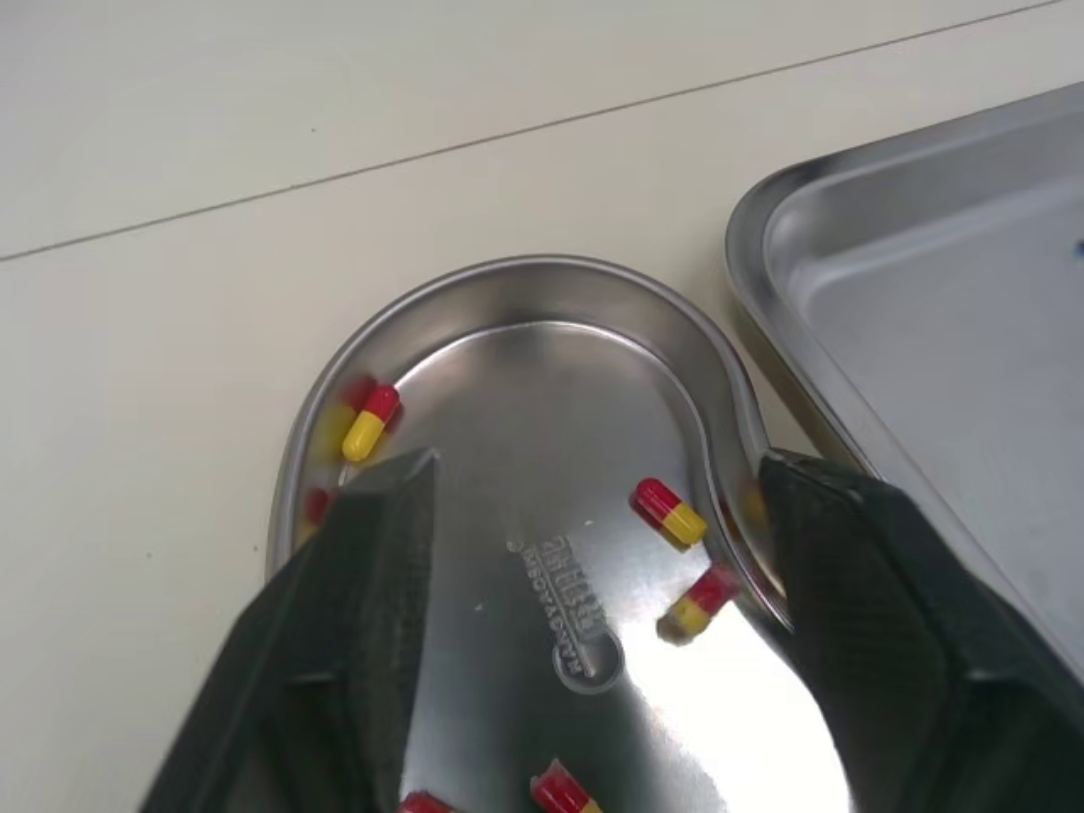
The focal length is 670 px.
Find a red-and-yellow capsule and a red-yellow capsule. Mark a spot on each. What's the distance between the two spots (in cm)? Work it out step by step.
Red-and-yellow capsule: pixel (381, 405), depth: about 16.0 cm
Red-yellow capsule: pixel (702, 602), depth: about 14.4 cm
Offset in the image plane: about 8.5 cm
Depth offset = 16.0 - 14.4 = 1.6 cm
Total distance = sqrt(offset in the image plane^2 + depth offset^2) = sqrt(8.5^2 + 1.6^2) = 8.6 cm
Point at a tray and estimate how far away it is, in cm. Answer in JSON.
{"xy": [563, 380], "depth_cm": 17.3}
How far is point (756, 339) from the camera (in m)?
0.17
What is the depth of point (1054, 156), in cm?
21.7
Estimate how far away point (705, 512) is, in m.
0.15
